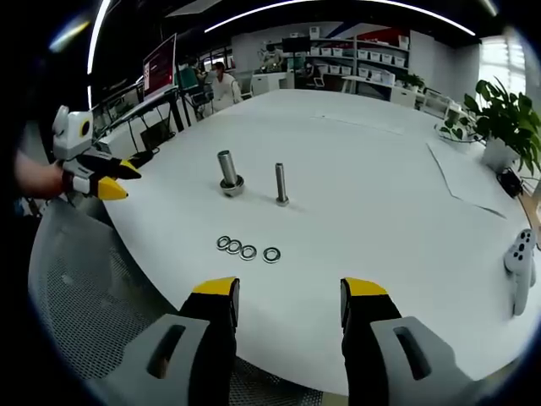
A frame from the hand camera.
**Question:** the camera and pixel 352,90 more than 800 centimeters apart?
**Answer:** No

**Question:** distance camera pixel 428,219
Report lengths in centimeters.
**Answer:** 19.8 centimeters

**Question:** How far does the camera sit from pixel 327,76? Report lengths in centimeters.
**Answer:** 363.3 centimeters

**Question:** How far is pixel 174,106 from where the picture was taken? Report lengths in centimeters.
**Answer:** 69.1 centimeters

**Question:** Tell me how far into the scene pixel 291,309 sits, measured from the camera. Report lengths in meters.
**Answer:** 0.143 meters

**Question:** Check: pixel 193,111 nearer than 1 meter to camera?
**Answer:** No

